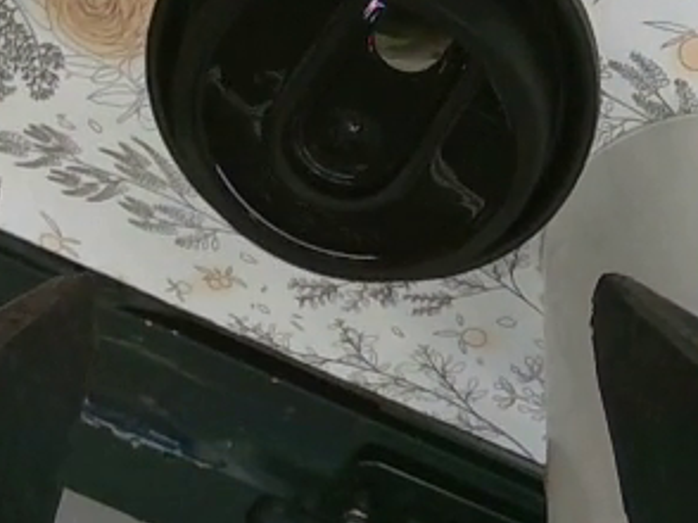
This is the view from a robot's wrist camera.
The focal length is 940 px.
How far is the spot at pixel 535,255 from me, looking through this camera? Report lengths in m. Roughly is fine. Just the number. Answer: 0.32
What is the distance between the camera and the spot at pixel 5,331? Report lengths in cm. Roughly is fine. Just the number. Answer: 12
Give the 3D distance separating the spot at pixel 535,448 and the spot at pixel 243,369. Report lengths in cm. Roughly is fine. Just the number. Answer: 12
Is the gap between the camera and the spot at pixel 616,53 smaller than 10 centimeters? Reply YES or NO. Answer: NO
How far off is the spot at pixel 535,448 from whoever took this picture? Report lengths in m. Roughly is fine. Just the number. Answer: 0.37
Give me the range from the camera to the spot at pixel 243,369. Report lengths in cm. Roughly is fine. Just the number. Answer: 38
